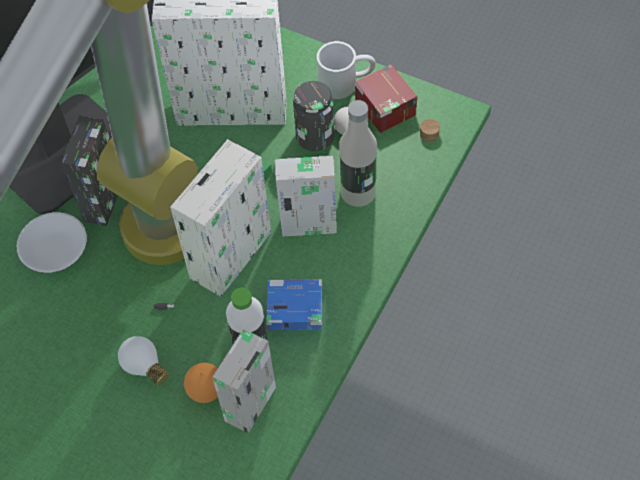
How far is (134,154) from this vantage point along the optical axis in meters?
1.604

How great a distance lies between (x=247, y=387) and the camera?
1557mm

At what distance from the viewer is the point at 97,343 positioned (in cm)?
174.6

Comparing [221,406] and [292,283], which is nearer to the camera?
[221,406]

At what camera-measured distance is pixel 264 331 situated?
168.1cm

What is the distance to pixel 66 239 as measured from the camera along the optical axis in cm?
184.4

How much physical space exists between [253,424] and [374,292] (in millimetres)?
293

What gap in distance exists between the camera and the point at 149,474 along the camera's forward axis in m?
1.632

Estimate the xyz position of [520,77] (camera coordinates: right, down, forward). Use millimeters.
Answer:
(577, -467, 3165)

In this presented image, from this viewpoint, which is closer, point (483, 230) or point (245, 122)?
point (245, 122)

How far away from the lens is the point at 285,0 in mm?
3348

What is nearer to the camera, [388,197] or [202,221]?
[202,221]

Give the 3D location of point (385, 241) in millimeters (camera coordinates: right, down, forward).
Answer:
(109, 2, 1826)

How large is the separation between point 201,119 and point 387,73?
338 mm

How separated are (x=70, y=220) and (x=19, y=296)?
152mm

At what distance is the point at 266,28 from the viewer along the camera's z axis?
1743mm

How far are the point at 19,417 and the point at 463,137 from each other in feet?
2.881
